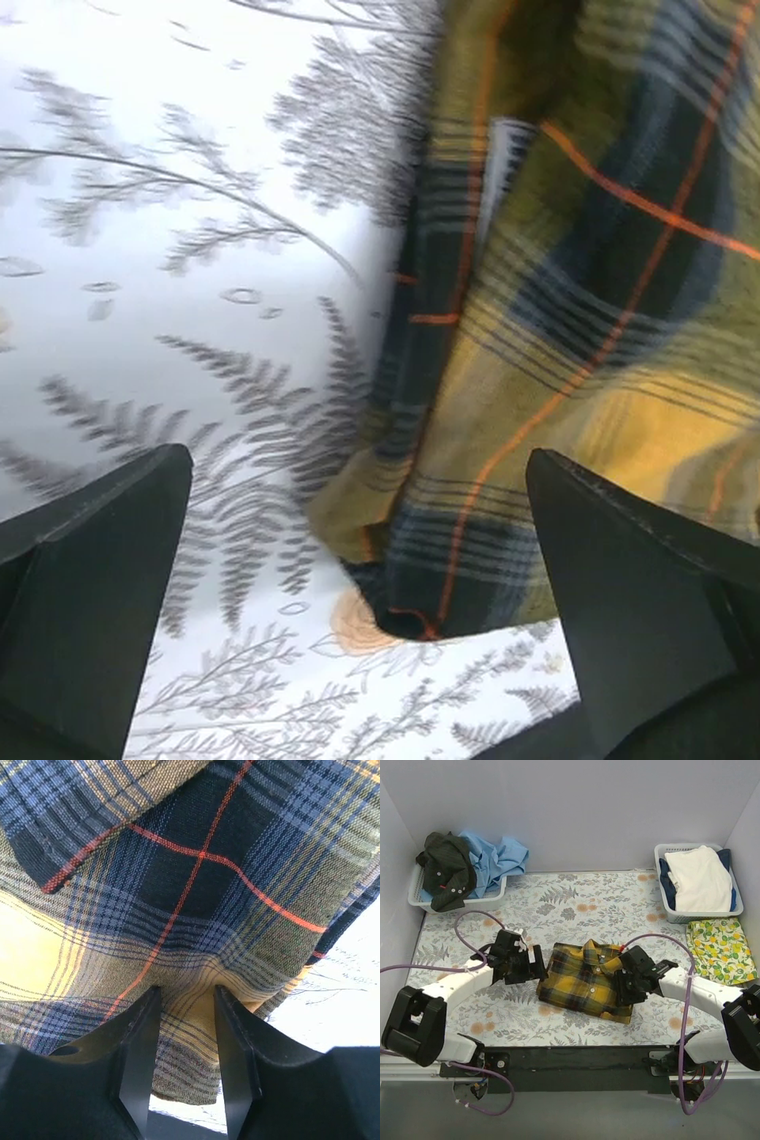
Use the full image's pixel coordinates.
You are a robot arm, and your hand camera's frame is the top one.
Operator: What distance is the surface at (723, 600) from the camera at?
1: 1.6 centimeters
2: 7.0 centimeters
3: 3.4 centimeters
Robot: 2
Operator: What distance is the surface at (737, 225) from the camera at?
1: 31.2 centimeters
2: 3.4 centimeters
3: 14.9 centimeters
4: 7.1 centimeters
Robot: 3
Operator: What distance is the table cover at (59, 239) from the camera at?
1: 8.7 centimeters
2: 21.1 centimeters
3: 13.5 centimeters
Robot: 3
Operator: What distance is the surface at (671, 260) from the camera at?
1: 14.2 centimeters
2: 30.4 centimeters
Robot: 1
